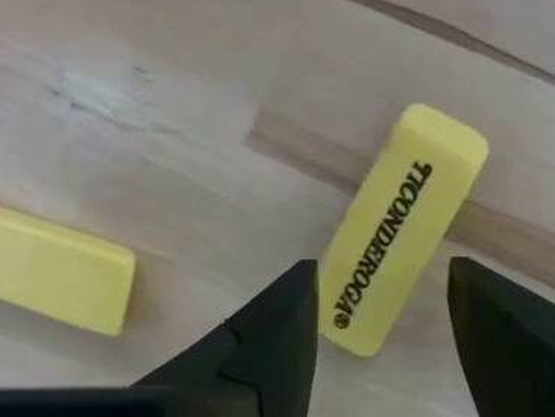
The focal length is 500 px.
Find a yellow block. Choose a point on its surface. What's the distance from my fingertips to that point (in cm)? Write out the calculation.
Where the fingertips would meet: pixel (393, 284), depth ≈ 10.9 cm
Yellow block: pixel (414, 190), depth ≈ 11.3 cm
Ahead = object depth - fingertip depth = 11.3 - 10.9 = 0.4 cm
Right of the fingertips ≈ 0.5 cm
Down from the fingertips ≈ -2.1 cm
Distance = sqrt(ahead^2 + right^2 + down^2) = sqrt(0.4^2 + 0.5^2 + (-2.1)^2) = 2.2 cm
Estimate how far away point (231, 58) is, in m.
0.127
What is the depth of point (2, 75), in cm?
13.9
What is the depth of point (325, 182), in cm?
12.5
